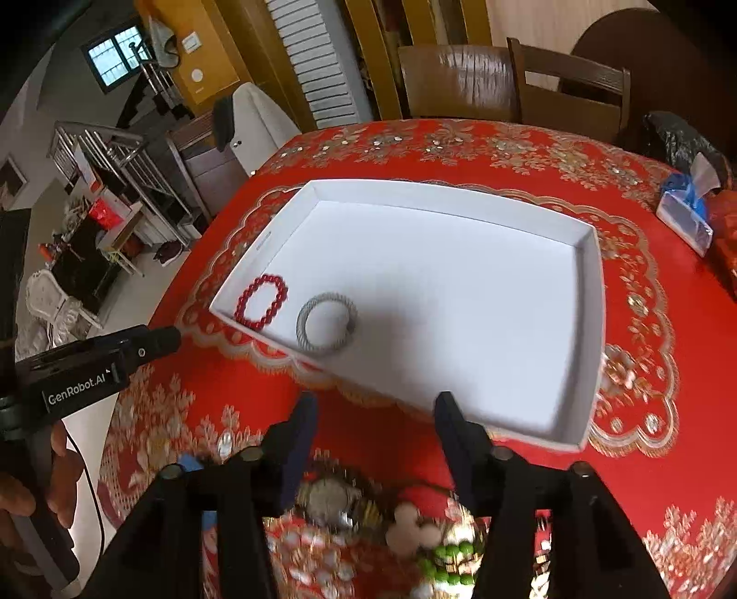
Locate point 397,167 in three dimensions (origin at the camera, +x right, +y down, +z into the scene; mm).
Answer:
(37, -227, 361)

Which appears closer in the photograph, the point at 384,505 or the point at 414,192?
the point at 384,505

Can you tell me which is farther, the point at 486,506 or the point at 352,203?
the point at 352,203

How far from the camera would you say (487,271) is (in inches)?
9.46

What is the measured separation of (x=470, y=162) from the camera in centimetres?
33.5

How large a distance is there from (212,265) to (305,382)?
250 mm

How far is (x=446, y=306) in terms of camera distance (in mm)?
233

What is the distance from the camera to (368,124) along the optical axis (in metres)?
0.480

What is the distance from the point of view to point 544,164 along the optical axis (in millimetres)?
309

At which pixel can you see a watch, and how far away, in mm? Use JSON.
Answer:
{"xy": [330, 500], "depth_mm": 168}

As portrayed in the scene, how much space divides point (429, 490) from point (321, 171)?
0.450 metres

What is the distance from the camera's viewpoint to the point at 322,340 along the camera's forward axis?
24.3 cm

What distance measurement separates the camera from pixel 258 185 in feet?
1.450

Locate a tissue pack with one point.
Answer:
(687,214)

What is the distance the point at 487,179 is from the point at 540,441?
0.315 metres

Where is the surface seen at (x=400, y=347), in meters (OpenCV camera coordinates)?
(0.023, 0.016, 0.224)

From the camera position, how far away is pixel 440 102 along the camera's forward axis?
0.687m

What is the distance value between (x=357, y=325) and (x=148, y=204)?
2.348 meters

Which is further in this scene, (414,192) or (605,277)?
(414,192)
